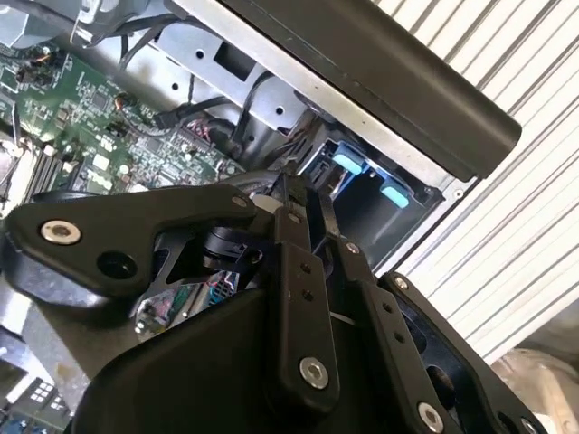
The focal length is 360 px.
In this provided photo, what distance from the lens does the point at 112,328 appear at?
0.066 meters

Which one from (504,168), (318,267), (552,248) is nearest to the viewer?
(318,267)

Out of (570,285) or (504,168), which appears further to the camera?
(570,285)

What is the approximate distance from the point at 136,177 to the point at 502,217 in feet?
1.200

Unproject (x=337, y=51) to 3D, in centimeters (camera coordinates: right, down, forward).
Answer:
(2.2, -7.3, 15.7)

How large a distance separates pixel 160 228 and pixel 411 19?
0.295 m

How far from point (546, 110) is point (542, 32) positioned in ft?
0.216

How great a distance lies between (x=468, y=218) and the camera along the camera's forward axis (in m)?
0.361

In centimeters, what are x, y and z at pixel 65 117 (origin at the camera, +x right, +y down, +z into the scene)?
(-20.3, -9.0, 32.3)

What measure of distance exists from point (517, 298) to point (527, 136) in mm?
185

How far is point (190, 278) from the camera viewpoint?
0.333 ft

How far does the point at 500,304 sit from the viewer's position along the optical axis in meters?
0.402

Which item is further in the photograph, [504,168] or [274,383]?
[504,168]

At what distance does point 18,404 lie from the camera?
13.36 inches

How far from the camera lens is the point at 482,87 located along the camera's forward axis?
31.0cm

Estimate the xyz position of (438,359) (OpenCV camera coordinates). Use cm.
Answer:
(4.1, 4.0, 9.8)

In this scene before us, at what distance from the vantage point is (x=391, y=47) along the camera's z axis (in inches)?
6.15

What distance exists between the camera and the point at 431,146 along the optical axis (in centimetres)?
17.3

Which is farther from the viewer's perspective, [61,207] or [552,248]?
[552,248]

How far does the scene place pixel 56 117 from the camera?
32.5 cm

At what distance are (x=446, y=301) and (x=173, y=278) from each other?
0.379 meters

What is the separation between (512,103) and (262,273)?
320 mm

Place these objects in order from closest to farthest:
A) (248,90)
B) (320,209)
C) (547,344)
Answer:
1. (320,209)
2. (248,90)
3. (547,344)
